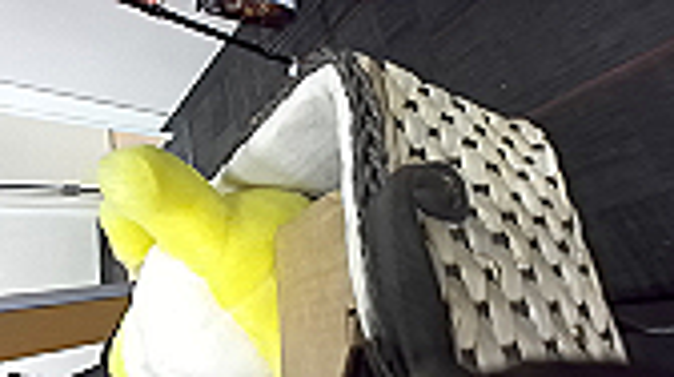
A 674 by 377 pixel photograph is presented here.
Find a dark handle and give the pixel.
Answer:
(403, 262)

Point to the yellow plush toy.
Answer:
(190, 230)

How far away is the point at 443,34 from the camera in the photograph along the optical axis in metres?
0.893
